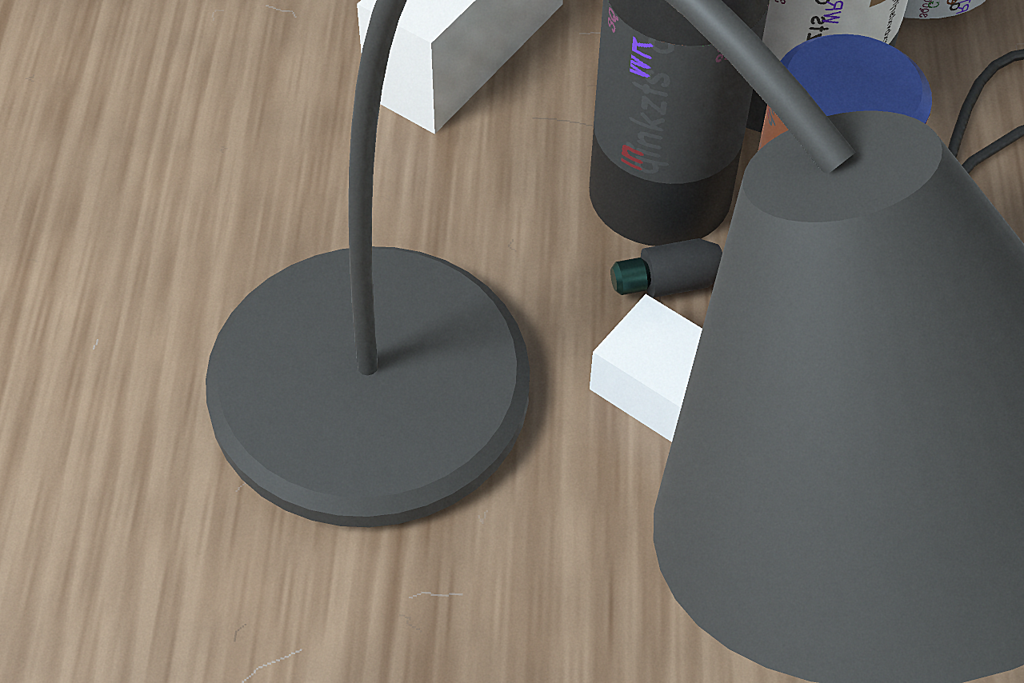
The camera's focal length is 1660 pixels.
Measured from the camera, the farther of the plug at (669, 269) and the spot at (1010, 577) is the plug at (669, 269).
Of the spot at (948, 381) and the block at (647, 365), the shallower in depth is the spot at (948, 381).
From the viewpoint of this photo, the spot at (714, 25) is 336 millimeters away.
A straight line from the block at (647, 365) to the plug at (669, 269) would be 52 millimeters long.
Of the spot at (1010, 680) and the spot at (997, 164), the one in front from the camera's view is the spot at (1010, 680).
